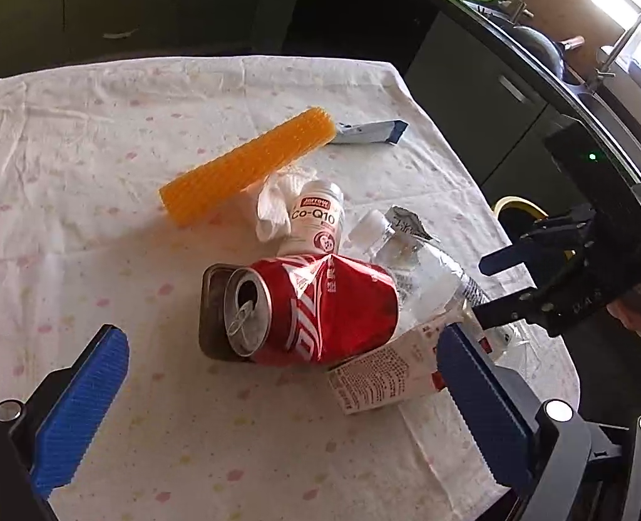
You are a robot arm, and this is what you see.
Operator: Distance of the spot at (255, 335) from camera < 10cm?
1: Yes 2: No
Robot: 2: No
Operator: Quick check: how far is the spot at (568, 170) from the spot at (8, 290)?
1: 73cm 2: 38cm
Robot: 2: 38cm
Operator: Where along the depth axis is the spot at (8, 290), counting from the camera?
1: 22cm 2: 11cm 3: 43cm 4: 5cm
Robot: 1: 22cm
Operator: Depth of the spot at (92, 53) from the viewer?
1: 55cm 2: 258cm 3: 562cm 4: 119cm
Robot: 4: 119cm
